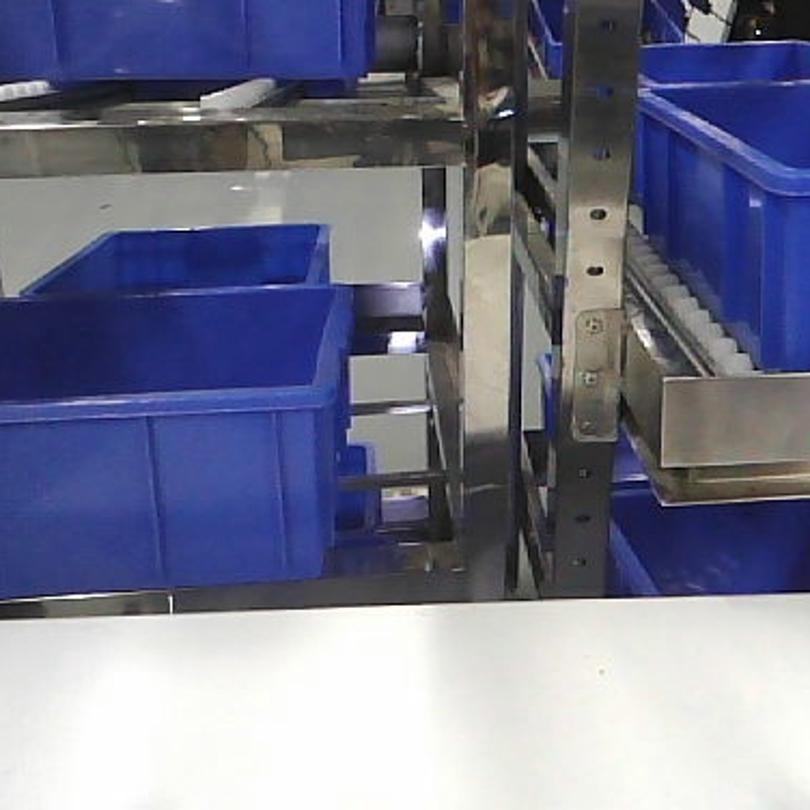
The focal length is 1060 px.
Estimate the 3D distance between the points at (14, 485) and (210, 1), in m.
0.539
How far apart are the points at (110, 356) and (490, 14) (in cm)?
65.2
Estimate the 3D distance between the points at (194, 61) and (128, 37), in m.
0.073
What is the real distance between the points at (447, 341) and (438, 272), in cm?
13.2
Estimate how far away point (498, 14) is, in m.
0.736
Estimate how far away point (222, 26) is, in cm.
111.7
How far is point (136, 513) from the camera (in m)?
0.869
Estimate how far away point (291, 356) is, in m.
1.168
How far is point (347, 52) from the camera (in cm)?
114.4
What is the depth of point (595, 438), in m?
0.913
